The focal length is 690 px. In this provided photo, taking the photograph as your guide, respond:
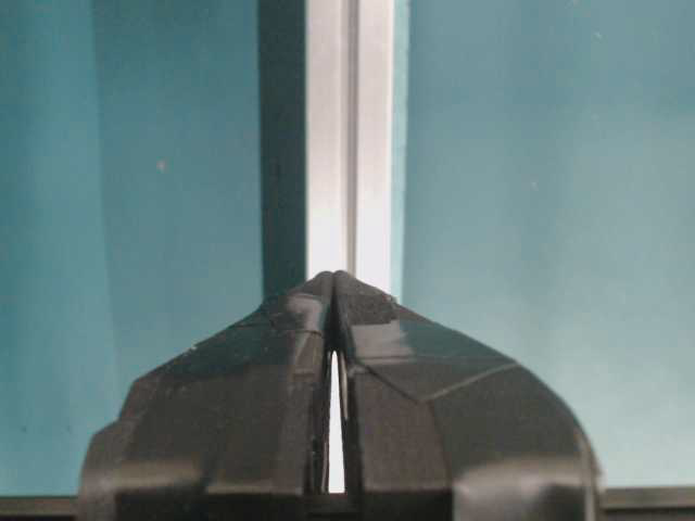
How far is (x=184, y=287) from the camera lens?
313mm

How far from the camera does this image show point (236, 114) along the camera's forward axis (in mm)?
298

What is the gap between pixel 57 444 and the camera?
33.0 cm

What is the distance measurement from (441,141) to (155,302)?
14.7 cm

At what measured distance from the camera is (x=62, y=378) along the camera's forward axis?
321mm

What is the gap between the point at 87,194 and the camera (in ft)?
0.99

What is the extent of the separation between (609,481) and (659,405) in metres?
0.05

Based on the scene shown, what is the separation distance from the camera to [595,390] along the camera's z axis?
12.78 inches

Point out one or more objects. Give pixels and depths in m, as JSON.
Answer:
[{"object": "rail", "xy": [348, 131], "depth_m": 0.277}]

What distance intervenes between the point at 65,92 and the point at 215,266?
98 mm

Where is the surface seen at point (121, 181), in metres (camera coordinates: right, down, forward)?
(-0.094, -0.033, 0.302)

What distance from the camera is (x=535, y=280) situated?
31.2cm

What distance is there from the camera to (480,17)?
28.8cm

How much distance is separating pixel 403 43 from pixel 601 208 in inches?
4.44

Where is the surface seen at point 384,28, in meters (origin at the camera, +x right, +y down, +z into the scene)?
(0.019, -0.088, 0.268)
